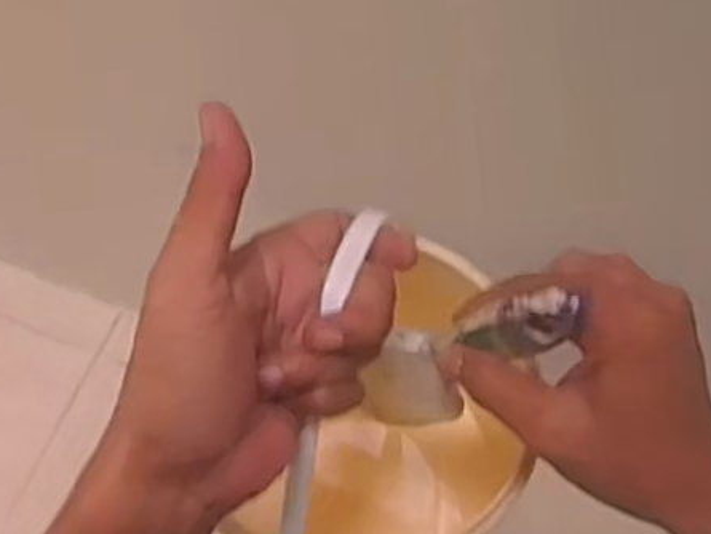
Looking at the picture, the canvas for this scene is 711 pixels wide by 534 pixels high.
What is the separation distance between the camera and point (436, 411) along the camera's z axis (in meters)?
0.480

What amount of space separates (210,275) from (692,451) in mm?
206

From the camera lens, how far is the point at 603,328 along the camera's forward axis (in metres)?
0.386

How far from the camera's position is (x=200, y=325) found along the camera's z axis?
31.8cm

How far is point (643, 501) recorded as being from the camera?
38.6 centimetres

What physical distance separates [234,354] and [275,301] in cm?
4.2

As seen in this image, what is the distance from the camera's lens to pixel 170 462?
0.326 meters

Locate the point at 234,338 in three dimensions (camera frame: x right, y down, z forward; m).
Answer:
(-0.040, 0.024, 0.328)

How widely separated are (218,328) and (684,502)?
7.82 inches

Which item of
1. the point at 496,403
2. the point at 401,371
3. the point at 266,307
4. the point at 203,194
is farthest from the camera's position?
the point at 401,371

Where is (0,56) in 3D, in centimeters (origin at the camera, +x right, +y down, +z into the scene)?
(-63.6, -37.7, 178.4)

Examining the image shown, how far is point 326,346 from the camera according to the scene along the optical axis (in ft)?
1.183

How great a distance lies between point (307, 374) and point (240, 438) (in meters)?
0.036

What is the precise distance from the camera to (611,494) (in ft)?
1.276

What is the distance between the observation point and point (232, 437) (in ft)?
1.117

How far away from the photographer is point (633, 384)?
0.384m

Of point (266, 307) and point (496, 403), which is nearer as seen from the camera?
point (266, 307)

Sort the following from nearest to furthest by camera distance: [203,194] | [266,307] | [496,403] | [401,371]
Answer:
[203,194] < [266,307] < [496,403] < [401,371]

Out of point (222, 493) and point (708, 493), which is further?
point (708, 493)

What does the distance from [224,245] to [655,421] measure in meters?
0.185

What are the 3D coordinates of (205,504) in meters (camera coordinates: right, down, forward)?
(-0.052, 0.083, 0.345)

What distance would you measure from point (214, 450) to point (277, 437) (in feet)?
0.104

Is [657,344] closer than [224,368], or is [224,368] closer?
[224,368]
